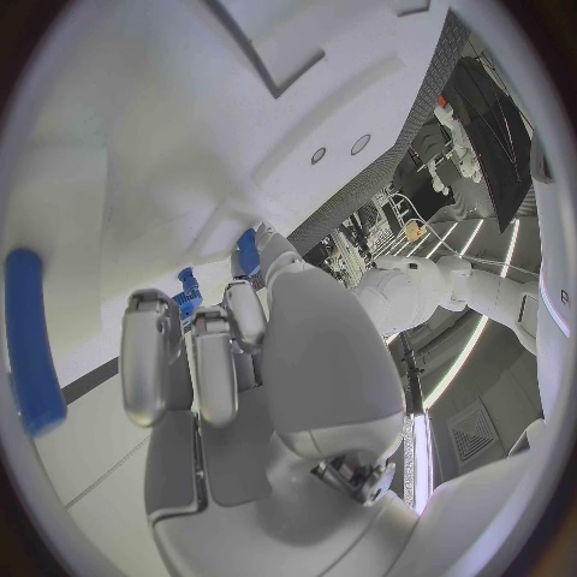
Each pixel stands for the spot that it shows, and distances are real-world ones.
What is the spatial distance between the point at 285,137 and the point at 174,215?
2.63 inches

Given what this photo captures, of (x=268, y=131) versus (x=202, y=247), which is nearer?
(x=268, y=131)

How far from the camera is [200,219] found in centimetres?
8.9

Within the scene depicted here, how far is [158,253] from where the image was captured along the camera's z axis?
0.082 meters

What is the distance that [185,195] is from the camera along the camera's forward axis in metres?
0.066

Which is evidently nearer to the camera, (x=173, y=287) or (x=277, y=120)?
(x=277, y=120)

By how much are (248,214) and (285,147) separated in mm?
54

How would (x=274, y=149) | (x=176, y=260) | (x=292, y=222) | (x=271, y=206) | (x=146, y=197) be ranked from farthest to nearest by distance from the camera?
(x=292, y=222) → (x=271, y=206) → (x=176, y=260) → (x=274, y=149) → (x=146, y=197)

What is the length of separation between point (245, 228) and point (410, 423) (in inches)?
30.34

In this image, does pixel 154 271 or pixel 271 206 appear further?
pixel 271 206

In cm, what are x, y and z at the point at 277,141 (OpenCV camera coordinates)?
(-0.3, -6.1, 7.2)

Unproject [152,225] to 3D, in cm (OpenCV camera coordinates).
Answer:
(-6.5, -2.5, 6.3)

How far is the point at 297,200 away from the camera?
15.4cm

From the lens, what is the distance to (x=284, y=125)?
0.064 meters

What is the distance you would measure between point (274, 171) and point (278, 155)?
0.012 meters

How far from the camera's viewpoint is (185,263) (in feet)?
0.386

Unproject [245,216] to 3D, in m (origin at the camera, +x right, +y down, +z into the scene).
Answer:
(-0.030, -0.045, 0.122)

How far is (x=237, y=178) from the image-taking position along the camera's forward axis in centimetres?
8.0

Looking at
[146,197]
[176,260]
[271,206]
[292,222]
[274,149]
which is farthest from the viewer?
[292,222]

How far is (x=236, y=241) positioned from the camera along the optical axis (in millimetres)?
146

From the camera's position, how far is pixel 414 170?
203.2cm

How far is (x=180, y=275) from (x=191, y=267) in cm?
1.1

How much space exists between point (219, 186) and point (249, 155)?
0.021 metres
